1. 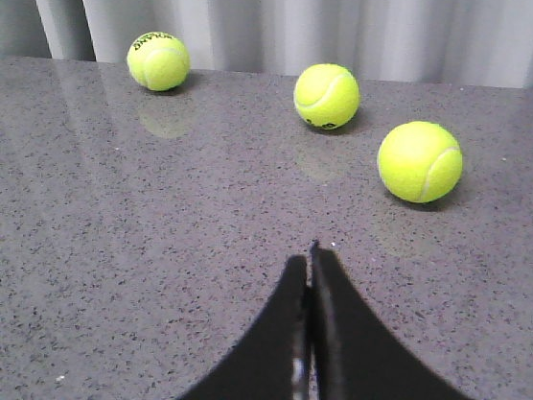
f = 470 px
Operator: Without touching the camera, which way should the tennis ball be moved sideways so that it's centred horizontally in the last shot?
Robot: left
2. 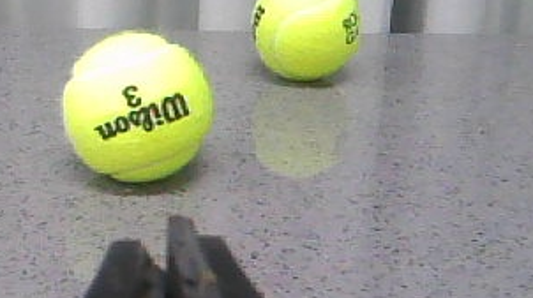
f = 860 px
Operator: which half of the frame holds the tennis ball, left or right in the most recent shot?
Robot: left
